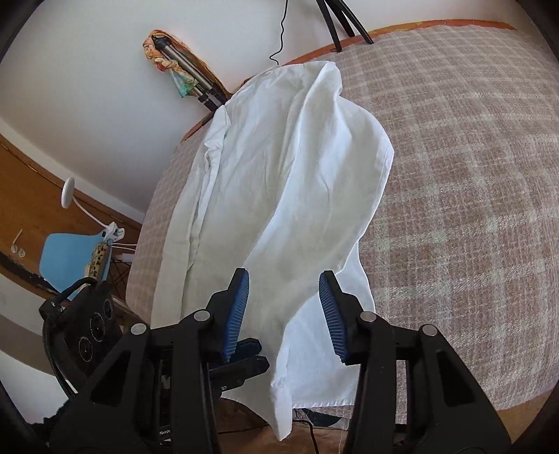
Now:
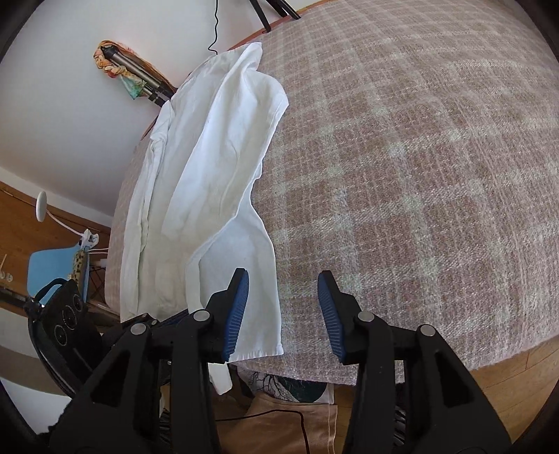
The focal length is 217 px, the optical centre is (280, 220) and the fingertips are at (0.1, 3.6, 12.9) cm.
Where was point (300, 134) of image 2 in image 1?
[404, 188]
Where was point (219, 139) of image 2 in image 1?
[304, 168]
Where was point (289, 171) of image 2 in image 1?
[393, 227]
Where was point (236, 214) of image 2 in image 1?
[343, 267]
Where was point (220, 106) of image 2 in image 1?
[305, 131]
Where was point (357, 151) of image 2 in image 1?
[459, 219]
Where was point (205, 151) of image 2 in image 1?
[288, 181]
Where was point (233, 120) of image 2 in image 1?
[326, 152]
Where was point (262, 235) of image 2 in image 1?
[365, 291]
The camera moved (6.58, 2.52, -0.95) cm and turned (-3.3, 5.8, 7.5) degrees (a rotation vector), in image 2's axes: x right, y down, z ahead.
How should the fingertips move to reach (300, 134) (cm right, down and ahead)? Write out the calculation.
In image 1: (404, 188)
Lens distortion: too large to triangulate
Depth ≈ 17.9 cm
Right of the camera ≈ 1.7 cm
Down from the camera ≈ -7.5 cm
From the fingertips = (right, down, depth) - fingertips = (1.7, -7.5, 17.9) - (0.1, 3.6, 12.9) = (1.6, -11.1, 5.0) cm
Between the fingers? no
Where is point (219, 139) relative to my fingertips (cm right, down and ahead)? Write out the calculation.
In image 1: (304, 168)
Lens distortion: too large to triangulate
Depth ≈ 23.1 cm
Right of the camera ≈ -7.0 cm
Down from the camera ≈ -9.4 cm
From the fingertips = (right, down, depth) - fingertips = (-7.0, -9.4, 23.1) - (0.1, 3.6, 12.9) = (-7.1, -13.0, 10.2) cm
Between the fingers? no
